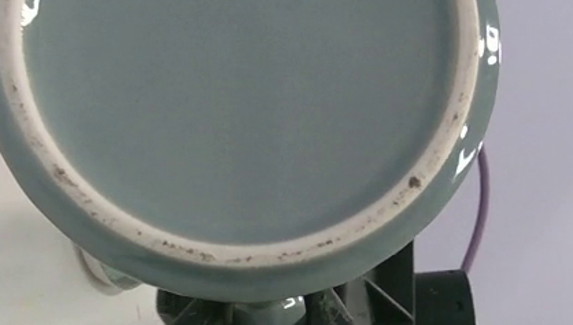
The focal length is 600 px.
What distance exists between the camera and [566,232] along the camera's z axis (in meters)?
0.797

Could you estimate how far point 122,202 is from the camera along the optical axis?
0.347 ft

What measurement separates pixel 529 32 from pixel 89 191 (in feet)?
2.734

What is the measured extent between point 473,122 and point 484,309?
769 mm

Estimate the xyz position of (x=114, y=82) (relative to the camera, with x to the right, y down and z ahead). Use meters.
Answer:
(-0.031, -0.014, 0.110)

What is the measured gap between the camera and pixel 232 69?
0.111m

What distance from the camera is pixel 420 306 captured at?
323 mm

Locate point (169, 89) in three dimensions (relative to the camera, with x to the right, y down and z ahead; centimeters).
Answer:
(-2.1, -1.3, 11.0)

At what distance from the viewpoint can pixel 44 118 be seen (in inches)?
4.22

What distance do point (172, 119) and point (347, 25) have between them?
3.7cm

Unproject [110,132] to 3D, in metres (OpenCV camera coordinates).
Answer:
(-0.032, -0.005, 0.108)

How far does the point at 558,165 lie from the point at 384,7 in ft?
2.553

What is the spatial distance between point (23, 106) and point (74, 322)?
1.316 feet

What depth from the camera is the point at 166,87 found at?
0.110 meters

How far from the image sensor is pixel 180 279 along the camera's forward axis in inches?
4.10

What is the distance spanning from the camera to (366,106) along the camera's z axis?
0.112 meters

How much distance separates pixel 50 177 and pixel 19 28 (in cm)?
2.7

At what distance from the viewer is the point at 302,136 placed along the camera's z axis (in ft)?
0.362
